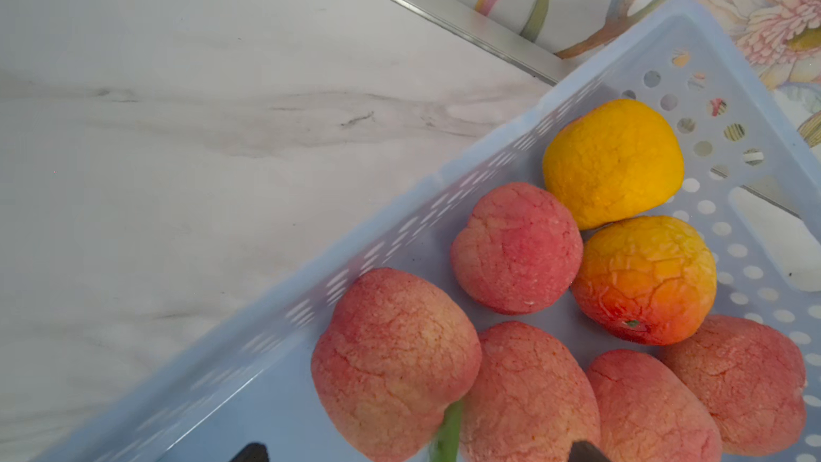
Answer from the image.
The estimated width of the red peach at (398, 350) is 50 mm.
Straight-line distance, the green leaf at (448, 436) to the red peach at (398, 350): 38 mm.
